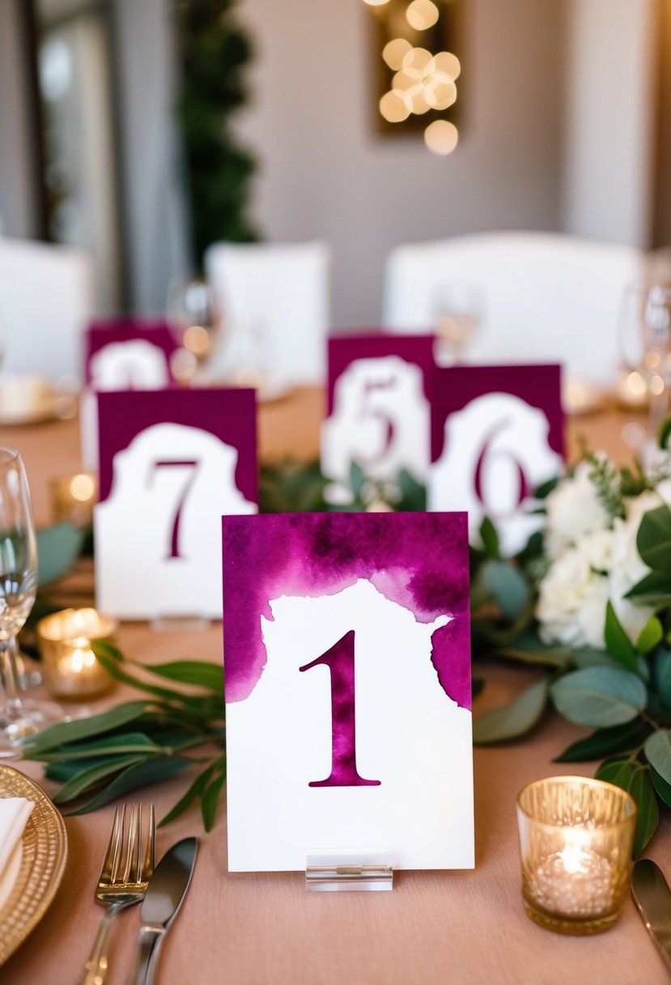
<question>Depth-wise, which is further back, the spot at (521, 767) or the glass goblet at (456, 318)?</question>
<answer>The glass goblet at (456, 318).</answer>
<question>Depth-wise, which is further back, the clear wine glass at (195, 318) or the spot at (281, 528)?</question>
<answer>The clear wine glass at (195, 318).</answer>
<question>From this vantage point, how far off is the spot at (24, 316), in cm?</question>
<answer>308.5 centimetres.</answer>
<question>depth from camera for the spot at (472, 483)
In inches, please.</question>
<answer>76.8 inches.</answer>
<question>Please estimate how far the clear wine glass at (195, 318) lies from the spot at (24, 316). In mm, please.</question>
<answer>667 millimetres.</answer>
